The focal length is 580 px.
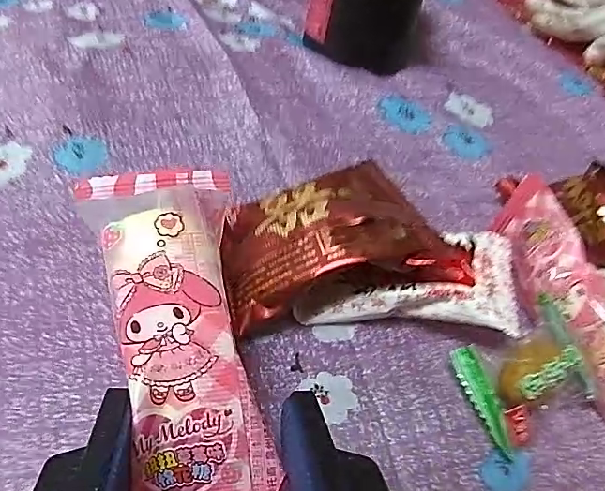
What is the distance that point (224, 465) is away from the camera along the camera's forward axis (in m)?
0.11

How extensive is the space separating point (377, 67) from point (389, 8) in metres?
0.03

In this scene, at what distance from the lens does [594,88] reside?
1.129 ft

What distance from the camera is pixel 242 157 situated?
0.22m

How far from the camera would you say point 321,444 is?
9.9 cm

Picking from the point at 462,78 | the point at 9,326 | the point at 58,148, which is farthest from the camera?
the point at 462,78

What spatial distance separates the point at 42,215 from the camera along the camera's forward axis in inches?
7.09

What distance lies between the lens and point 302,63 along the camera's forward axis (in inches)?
10.65

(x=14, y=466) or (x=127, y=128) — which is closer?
(x=14, y=466)

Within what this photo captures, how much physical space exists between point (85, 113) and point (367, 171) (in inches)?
4.51

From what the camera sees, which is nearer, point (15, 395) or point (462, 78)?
point (15, 395)

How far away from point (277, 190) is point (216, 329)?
0.10m

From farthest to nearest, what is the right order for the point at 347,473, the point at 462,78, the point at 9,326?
the point at 462,78 > the point at 9,326 > the point at 347,473

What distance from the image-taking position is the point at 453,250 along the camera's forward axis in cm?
18.3

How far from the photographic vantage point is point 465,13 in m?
0.39

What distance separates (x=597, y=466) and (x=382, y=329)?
0.09 meters

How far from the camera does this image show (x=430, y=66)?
302 mm

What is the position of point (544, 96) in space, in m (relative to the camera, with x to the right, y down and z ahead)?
(0.143, -0.085, 0.307)

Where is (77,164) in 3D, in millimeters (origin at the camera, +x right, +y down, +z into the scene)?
(-82, -30, 198)

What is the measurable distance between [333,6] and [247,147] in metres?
0.10

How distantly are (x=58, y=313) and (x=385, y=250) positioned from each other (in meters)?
0.10

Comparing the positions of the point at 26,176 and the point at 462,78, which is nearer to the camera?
the point at 26,176

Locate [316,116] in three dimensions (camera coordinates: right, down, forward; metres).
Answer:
(0.007, -0.056, 0.248)
